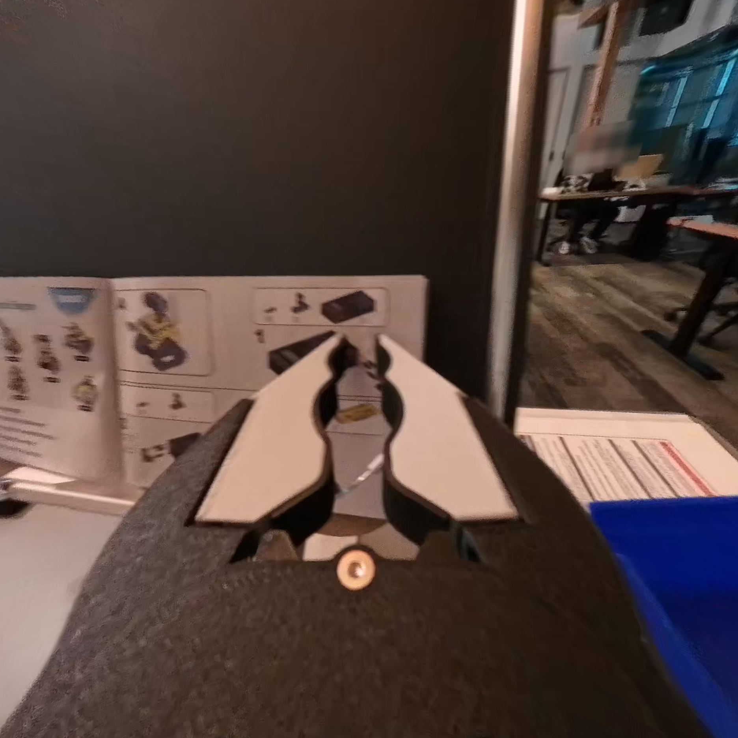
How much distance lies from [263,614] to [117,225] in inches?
8.44

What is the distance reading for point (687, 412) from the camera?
57.59 inches

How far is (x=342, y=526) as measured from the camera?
183 millimetres

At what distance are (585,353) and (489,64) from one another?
2.207 m

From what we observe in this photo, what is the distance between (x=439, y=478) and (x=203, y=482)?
53 millimetres

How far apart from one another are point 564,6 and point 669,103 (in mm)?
1967

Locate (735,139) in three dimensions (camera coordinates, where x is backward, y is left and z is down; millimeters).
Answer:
(-3727, -4232, -2650)

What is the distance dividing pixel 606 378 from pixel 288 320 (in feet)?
6.695

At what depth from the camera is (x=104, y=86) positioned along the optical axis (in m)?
0.165

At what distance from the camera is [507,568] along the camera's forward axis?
56mm

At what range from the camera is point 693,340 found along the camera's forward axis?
1.808 m

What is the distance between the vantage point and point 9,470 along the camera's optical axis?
21.6 cm

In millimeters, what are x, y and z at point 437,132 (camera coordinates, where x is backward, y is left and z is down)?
(-150, -32, -112)

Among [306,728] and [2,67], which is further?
[2,67]

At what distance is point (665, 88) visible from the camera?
14.664 feet

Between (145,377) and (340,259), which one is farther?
(145,377)

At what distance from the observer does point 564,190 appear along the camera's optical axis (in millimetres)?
3438

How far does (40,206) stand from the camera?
18.1 centimetres

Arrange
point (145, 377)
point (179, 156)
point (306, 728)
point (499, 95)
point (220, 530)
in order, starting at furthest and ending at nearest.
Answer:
1. point (145, 377)
2. point (179, 156)
3. point (499, 95)
4. point (220, 530)
5. point (306, 728)

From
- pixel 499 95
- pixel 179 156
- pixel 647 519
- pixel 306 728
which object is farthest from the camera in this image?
pixel 647 519

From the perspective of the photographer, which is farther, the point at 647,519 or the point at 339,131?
the point at 647,519

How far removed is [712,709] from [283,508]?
0.212 metres

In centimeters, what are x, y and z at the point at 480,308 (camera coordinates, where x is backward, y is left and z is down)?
(-16.1, -5.6, -3.0)
